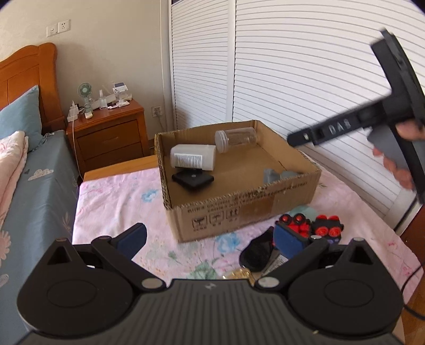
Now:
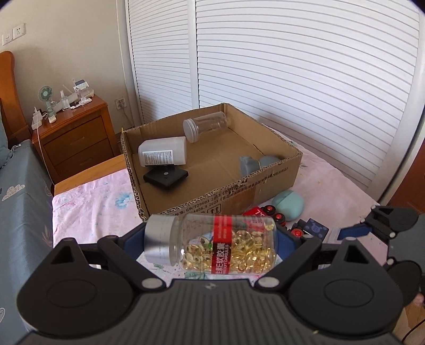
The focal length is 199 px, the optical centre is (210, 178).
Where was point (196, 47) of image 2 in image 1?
[234, 64]
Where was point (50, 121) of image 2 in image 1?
[86, 117]
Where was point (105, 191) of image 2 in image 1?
[134, 185]
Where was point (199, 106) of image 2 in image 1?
[232, 121]
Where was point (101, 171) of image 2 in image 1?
[132, 166]
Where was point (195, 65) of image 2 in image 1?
[231, 81]
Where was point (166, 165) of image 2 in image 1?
[195, 168]
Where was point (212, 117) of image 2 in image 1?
[243, 132]
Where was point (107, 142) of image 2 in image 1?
[140, 146]
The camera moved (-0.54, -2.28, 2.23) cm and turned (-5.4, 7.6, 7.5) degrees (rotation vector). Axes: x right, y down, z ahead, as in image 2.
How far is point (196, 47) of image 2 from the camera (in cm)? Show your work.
Same point in image 1: (234, 64)
Lens distortion: too large to triangulate
Estimated depth ≈ 66.4 cm
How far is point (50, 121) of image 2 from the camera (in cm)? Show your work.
Same point in image 1: (86, 117)
Lens distortion: too large to triangulate
Estimated depth ≈ 78.1 cm
